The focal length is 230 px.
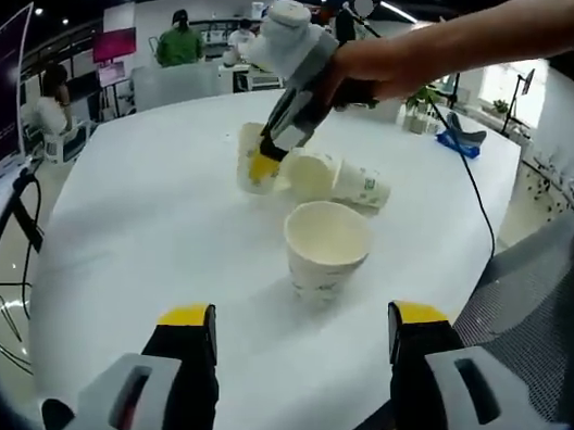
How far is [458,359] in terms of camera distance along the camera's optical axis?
50 millimetres

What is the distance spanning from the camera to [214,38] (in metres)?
3.493

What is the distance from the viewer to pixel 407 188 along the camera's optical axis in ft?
1.396

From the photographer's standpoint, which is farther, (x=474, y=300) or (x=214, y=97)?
(x=214, y=97)

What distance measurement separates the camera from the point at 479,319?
20.2 cm

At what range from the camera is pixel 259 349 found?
19.7cm

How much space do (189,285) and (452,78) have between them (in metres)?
2.535

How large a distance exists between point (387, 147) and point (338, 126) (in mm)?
182

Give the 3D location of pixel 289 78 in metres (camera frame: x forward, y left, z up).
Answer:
(0.185, -0.001, 0.124)

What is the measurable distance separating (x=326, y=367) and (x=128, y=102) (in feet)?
15.159

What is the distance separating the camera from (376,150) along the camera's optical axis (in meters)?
0.560

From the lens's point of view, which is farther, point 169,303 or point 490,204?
point 490,204

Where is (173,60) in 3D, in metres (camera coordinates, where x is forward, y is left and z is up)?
(1.640, 1.122, 1.446)

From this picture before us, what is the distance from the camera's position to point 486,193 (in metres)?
0.430

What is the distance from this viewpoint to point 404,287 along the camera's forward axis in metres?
0.251

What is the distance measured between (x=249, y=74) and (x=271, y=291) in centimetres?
297.1

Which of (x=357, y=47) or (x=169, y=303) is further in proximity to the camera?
(x=169, y=303)

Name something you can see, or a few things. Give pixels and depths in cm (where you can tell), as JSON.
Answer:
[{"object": "round white table", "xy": [132, 220], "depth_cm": 31.7}, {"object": "black cable", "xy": [476, 190]}, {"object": "upright white paper cup", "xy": [325, 248]}]
